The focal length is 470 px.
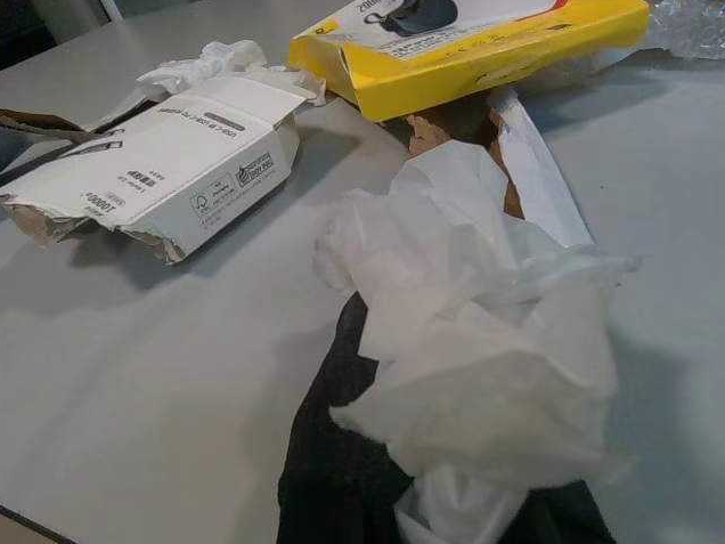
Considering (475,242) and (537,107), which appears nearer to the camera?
(475,242)

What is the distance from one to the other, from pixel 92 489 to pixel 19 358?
2.68 inches

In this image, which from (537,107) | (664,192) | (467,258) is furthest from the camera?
(537,107)

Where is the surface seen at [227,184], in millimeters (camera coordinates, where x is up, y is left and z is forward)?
(31, 49, 166)

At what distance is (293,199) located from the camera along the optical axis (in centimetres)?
18.2

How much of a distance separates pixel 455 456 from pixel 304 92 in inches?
6.70

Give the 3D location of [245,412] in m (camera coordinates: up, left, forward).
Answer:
(-0.034, 0.028, 0.110)

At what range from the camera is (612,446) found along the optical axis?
86 millimetres

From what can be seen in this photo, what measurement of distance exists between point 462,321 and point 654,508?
52mm

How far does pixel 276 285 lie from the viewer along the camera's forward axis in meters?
0.143

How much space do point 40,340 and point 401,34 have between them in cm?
20.6

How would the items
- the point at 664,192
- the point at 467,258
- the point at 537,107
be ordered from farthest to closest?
the point at 537,107, the point at 664,192, the point at 467,258

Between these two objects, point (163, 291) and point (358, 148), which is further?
point (358, 148)

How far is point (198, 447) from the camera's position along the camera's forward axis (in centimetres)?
10.6

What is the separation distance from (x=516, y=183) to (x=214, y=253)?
0.105 metres

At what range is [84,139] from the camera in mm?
259

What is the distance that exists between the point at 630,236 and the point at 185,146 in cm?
14.9

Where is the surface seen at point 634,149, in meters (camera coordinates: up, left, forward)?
(0.040, -0.090, 0.151)

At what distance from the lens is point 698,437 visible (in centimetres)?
8.4

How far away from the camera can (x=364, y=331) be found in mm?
67

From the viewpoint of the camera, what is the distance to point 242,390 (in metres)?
0.115

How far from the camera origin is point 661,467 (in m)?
0.081

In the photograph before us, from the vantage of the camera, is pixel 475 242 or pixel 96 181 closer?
pixel 475 242
